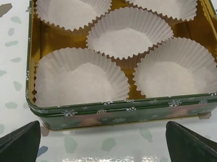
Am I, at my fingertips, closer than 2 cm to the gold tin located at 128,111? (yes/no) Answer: No
